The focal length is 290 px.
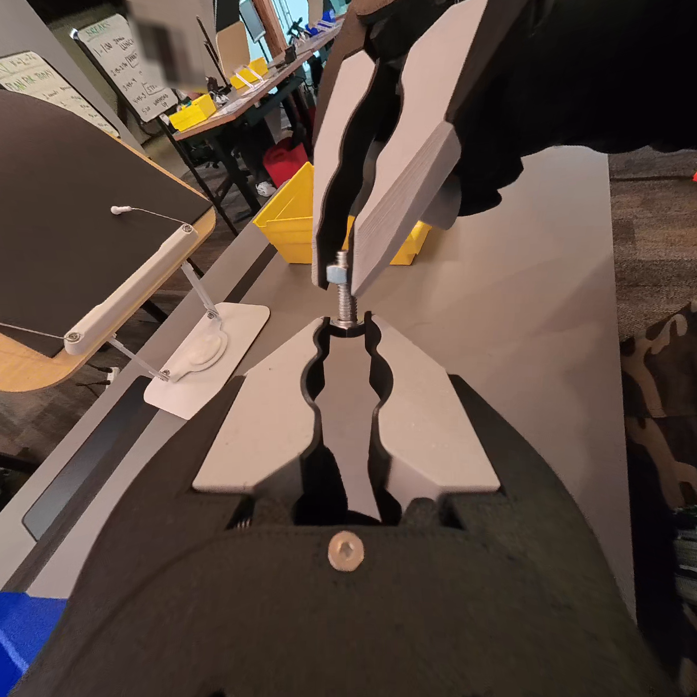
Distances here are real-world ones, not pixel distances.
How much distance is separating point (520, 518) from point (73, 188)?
556mm

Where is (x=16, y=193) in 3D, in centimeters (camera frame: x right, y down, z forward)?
(-40.0, -18.7, 35.3)

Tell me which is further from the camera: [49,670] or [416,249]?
[416,249]

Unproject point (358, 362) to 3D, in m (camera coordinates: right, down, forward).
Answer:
(0.013, 0.018, 0.391)

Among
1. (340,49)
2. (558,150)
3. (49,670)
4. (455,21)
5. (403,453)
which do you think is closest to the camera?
(49,670)

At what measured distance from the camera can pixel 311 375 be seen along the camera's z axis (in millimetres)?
98

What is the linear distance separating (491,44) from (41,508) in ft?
2.27

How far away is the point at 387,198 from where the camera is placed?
10.4cm

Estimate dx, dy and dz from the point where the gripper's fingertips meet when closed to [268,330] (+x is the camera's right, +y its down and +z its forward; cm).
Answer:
(-13.6, -1.5, 34.4)

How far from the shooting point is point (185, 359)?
51.4 centimetres

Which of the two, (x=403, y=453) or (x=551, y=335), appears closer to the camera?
(x=403, y=453)

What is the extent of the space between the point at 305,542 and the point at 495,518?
37 millimetres

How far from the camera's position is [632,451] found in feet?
0.93

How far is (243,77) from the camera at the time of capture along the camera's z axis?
2233 millimetres

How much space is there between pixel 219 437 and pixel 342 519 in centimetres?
25.5

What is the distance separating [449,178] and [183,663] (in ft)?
0.52

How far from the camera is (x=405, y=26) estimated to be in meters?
0.12

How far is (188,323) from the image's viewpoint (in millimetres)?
598

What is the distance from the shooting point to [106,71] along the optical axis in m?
1.25

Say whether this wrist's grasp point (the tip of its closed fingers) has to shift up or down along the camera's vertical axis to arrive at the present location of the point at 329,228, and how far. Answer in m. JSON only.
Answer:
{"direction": "up", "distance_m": 0.037}

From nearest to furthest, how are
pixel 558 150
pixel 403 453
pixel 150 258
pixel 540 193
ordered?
pixel 403 453
pixel 150 258
pixel 540 193
pixel 558 150

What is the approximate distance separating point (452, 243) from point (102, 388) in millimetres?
2244

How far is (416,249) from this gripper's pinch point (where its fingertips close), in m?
0.32

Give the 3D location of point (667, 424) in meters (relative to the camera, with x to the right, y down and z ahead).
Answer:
(0.294, 0.070, 0.269)

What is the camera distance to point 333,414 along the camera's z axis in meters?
0.36

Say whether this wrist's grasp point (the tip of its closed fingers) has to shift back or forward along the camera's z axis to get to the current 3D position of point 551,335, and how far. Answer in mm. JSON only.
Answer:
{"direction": "forward", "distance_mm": 169}
